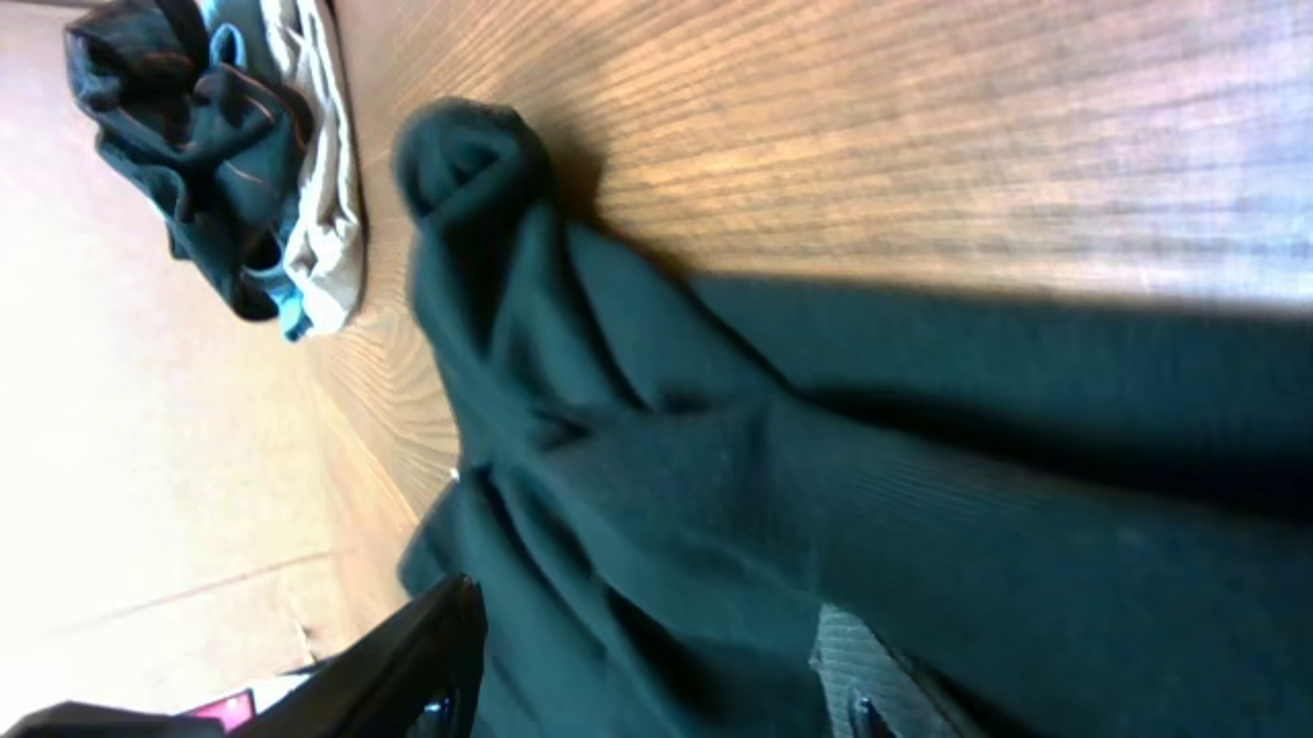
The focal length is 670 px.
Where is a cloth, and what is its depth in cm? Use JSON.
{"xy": [1006, 472], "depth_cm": 8.2}
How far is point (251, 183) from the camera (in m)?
0.420
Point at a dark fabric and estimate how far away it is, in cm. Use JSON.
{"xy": [202, 132], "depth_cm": 39.8}
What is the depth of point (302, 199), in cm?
43.8
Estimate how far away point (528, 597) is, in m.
0.191
